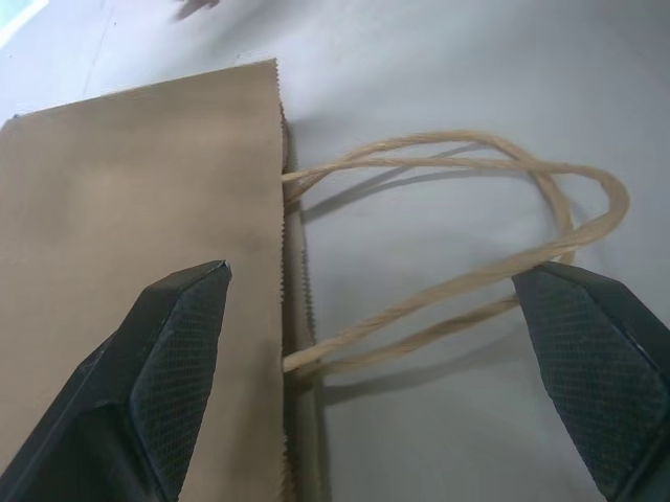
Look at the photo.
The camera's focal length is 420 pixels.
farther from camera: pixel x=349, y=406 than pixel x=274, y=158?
No
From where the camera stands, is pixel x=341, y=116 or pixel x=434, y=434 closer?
Pixel x=434, y=434
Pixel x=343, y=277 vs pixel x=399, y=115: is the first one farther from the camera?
No
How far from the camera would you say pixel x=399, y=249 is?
13.8 cm
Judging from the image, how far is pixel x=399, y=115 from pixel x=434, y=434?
11.9 cm
